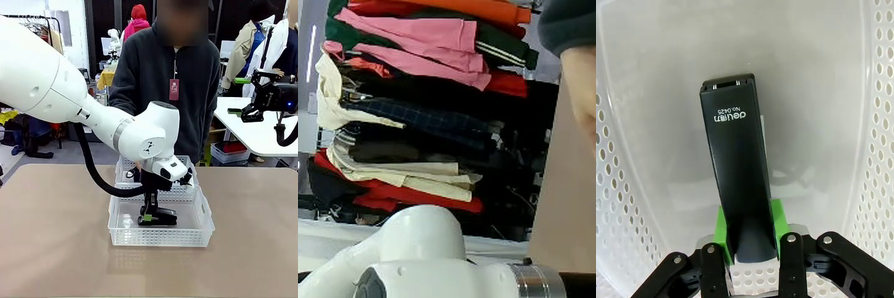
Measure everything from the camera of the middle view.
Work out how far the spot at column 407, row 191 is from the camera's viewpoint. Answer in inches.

The estimated depth of the spot at column 407, row 191 from the camera is 81.6 in.

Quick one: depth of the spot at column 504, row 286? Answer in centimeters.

The depth of the spot at column 504, row 286 is 36.1 cm.

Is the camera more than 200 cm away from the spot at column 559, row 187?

no

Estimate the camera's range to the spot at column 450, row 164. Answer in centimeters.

From the viewpoint of this photo, the spot at column 450, row 164 is 202.7 cm away.

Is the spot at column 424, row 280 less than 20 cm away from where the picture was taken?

no

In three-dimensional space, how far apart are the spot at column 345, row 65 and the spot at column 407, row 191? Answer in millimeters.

Measured point to point, the spot at column 345, row 65 and the spot at column 407, row 191 are 642 mm apart.

